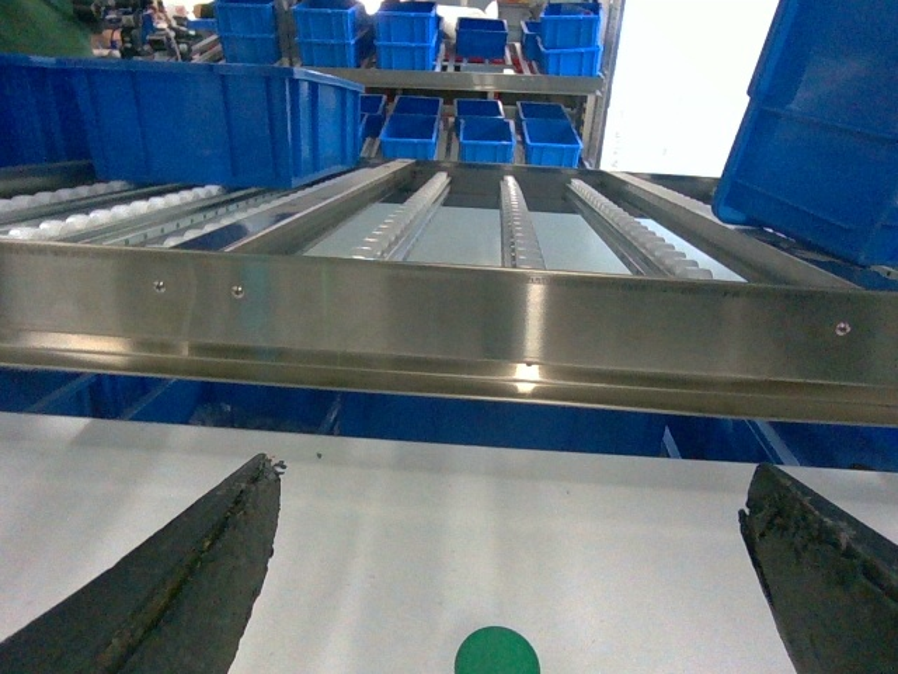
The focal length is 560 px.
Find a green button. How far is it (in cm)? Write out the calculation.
Location: (498, 653)
Endpoints: (459, 650), (533, 650)
Size in pixels = 533 - 459 = 74 px
Actual size ≈ 3.3 cm
Distance = focal length × actual size / size in pixels = 560 × 3.3 / 74 = 25.0 cm
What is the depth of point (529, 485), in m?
0.44
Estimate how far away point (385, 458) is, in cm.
46.1
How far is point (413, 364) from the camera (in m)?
0.39
